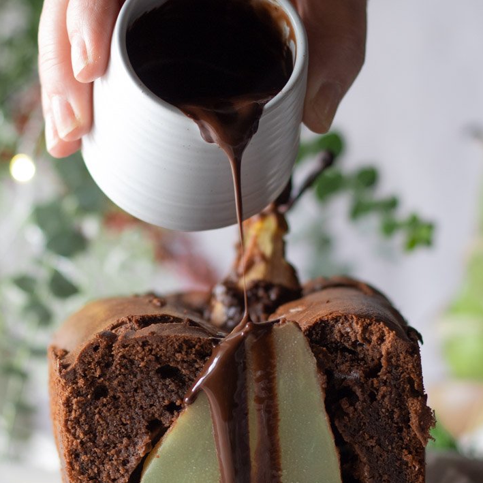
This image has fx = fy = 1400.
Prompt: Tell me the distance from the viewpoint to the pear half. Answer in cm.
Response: 40.3

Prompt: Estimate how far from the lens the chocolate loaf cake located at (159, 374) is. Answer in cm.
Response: 40.7

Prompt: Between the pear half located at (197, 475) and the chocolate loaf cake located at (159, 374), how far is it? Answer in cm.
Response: 3.1

